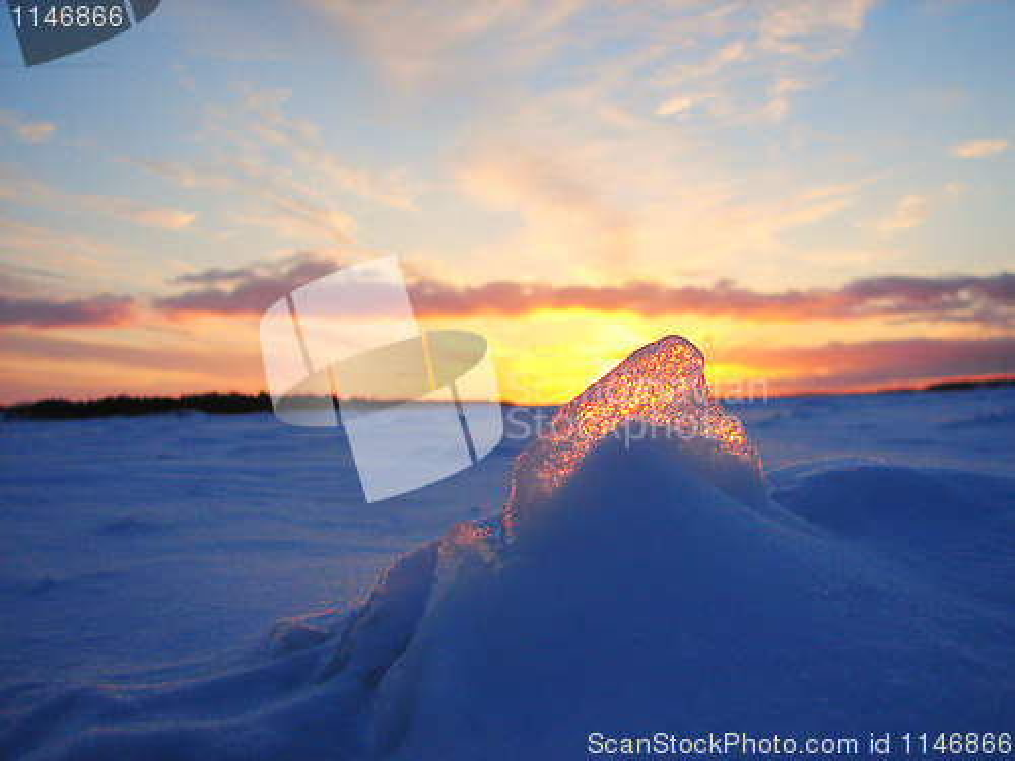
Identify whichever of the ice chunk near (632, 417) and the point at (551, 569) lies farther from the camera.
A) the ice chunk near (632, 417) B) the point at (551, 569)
A
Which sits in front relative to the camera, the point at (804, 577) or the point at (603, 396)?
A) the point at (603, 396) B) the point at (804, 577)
B
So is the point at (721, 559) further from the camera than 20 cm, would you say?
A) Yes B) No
A
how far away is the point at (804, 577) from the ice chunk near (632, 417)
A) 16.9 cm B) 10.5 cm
A
